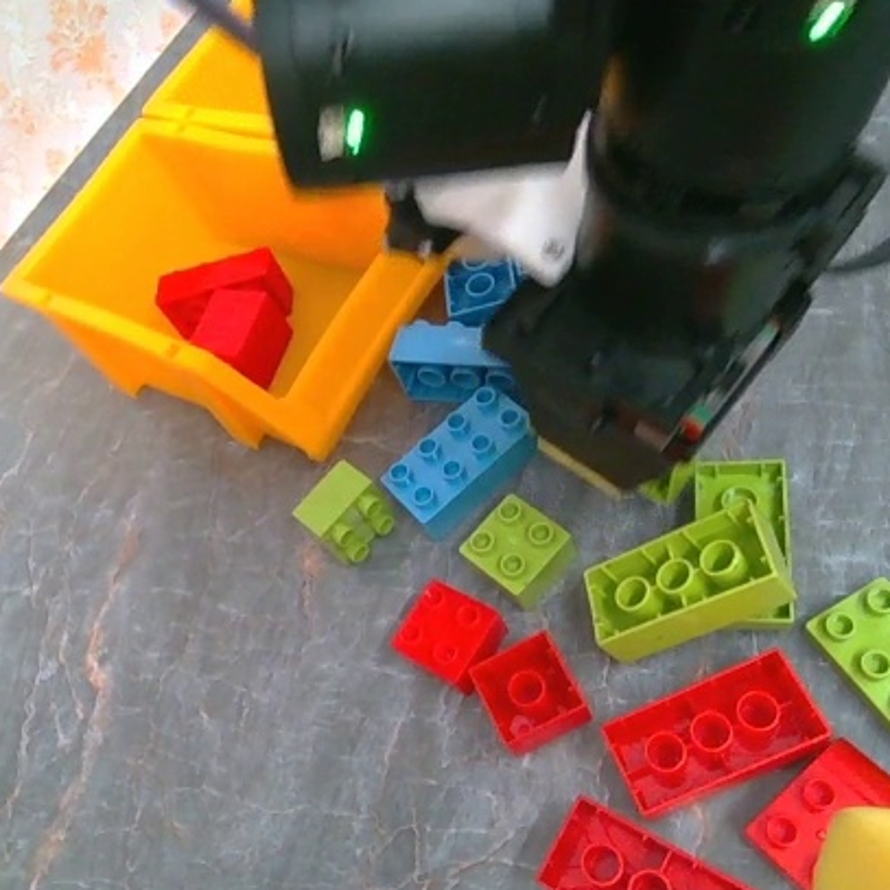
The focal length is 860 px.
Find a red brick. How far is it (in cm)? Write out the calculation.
Location: (718, 733)
Edge pixels: (625, 773), (807, 695)
Size in the image = sqrt((807 - 625)^2 + (773 - 695)^2) = 198 px
Physical size: about 6.4 cm
Distance = focal length * physical size / size in the image = 860 * 6.4 / 198 = 27.8 cm
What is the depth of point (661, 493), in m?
0.34
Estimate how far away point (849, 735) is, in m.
0.28
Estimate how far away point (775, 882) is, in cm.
27.0
